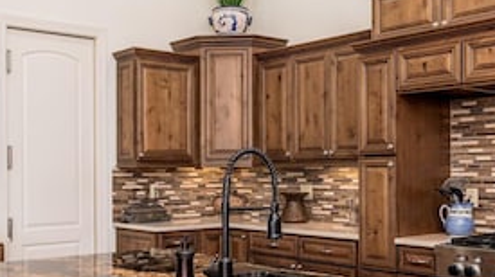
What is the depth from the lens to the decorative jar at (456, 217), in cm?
410.2
